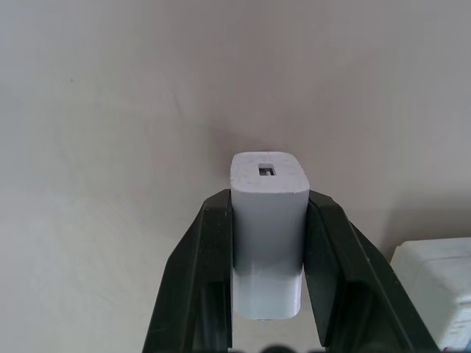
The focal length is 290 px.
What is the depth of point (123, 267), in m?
0.129
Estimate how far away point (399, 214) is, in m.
0.122
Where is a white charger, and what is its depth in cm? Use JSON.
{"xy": [268, 221], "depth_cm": 8.0}
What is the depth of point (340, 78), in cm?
9.6
